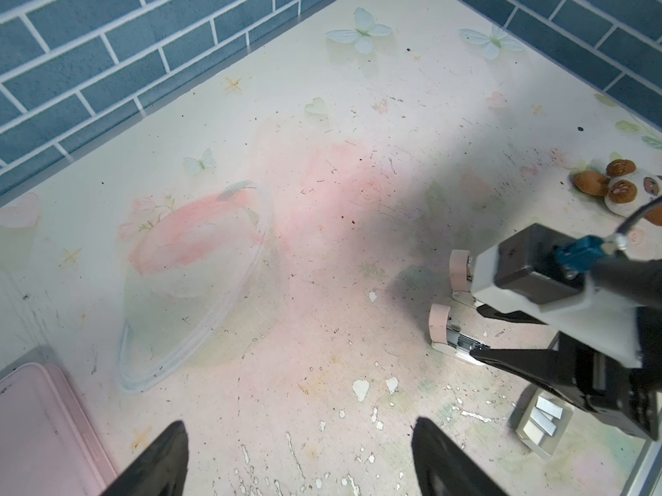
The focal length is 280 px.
**Measure the straight-line distance from the spot at pixel (447, 465) to the spot at pixel (512, 278). (in cm) Answer in JSON.**
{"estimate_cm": 11.2}

**Calculate the distance from the spot at pixel (433, 335) to the spot at pixel (95, 223). (in cm) Answer in JSON.**
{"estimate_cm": 42.2}

**between the spot at pixel (95, 223) and the spot at pixel (512, 278) which is further from camera
Answer in JSON.**
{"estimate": "spot at pixel (95, 223)"}

**distance from camera to the spot at pixel (313, 286) (cm)? Answer in JSON.**
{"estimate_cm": 33.6}

**Give me the depth of the spot at pixel (307, 113). (in cm) Answer in JSON.**
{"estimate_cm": 44.2}

**How much is the distance from the spot at pixel (307, 113) to the spot at pixel (313, 286) (cm)? Answer in JSON.**
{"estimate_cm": 25.9}

**Is distance camera to the spot at pixel (182, 194) smaller than 70 centimetres? Answer in JSON.**
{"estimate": true}

**Can you tell me which is farther away, the spot at pixel (433, 335) or the spot at pixel (447, 465)? Answer in JSON.**
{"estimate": "spot at pixel (433, 335)"}

